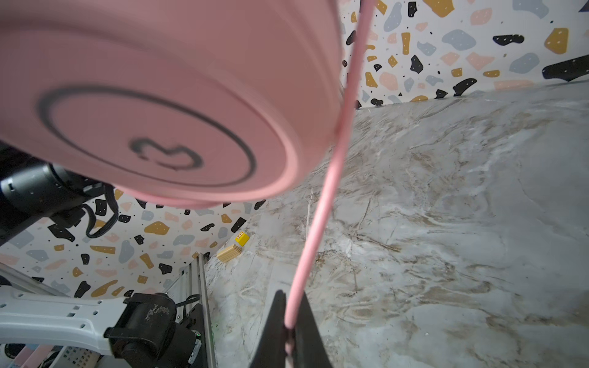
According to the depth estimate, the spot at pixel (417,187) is 36 cm from the camera.
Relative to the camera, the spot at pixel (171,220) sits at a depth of 64 cm.
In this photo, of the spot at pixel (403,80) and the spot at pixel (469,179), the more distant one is the spot at pixel (403,80).
